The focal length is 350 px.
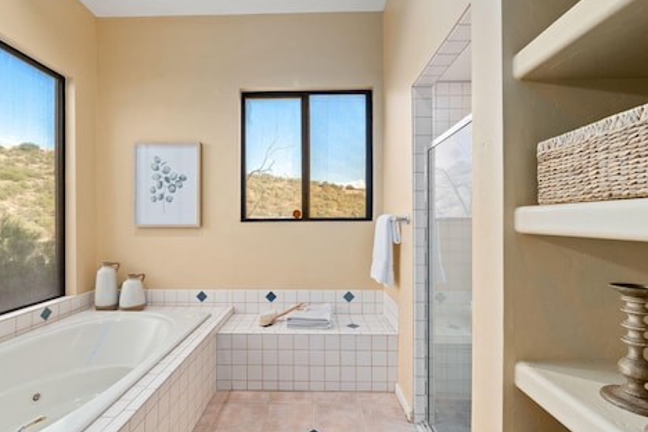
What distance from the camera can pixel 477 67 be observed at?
1.07 m

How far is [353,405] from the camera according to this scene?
2149 millimetres

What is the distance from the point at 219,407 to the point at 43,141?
204cm

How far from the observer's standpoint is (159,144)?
8.62 feet

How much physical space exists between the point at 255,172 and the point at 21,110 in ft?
4.95

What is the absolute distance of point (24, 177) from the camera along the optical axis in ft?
6.80

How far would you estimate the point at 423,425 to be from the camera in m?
1.95

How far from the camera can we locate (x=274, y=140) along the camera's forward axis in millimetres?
2757

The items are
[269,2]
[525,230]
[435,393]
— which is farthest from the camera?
[269,2]

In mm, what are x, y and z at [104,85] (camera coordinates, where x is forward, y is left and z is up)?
(2636, 1709, 1017)

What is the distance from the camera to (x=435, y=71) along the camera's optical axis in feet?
5.55

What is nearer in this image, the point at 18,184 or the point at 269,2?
the point at 18,184

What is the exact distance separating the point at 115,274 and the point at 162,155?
957 millimetres

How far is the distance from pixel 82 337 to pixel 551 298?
2481 millimetres

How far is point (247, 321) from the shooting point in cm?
250

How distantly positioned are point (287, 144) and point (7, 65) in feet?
5.81

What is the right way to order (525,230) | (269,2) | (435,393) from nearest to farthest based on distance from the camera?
1. (525,230)
2. (435,393)
3. (269,2)

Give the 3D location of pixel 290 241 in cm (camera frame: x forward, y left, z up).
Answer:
(270, 27, -19)

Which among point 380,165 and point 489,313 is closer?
point 489,313

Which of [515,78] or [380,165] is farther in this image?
[380,165]

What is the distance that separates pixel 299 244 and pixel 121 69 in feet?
6.32

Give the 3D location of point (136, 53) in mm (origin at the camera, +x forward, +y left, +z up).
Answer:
(2626, 1452, 1255)

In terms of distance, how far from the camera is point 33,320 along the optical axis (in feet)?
6.70
